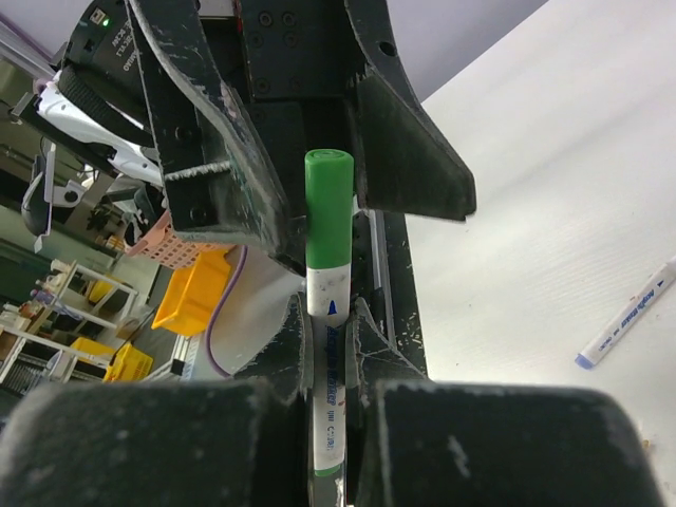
For my lab report, what is the width of the green cap in cm?
Answer:
1.1cm
Roughly how long would you say the green cap is in cm?
Answer:
3.1cm
distance camera the white pen
Answer in cm.
Answer:
11.7cm
Estimate the true distance between the white pen at column 326, row 306 and the green cap at column 329, row 205. Answer in cm.
Answer:
3.1cm
